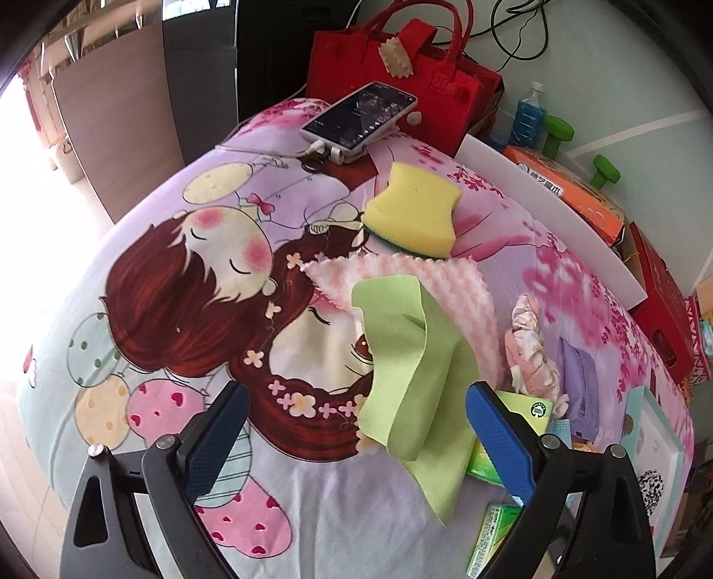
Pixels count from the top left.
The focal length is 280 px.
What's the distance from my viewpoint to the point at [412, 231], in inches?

8.4 inches.

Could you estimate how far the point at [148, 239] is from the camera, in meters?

0.183 meters.

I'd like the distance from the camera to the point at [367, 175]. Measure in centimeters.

28.3 centimeters.

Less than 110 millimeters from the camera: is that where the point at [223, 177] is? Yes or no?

No.

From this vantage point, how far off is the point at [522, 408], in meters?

0.146 meters.

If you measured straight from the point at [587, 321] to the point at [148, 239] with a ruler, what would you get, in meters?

0.470 meters.

